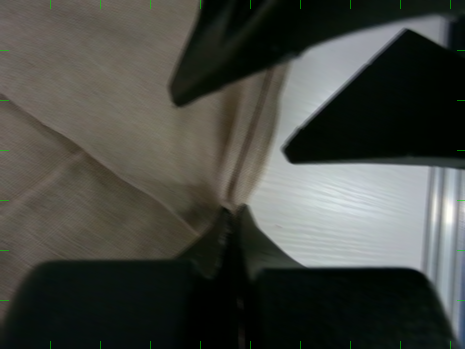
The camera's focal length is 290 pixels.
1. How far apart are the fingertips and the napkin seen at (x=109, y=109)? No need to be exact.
It measures 3 inches.
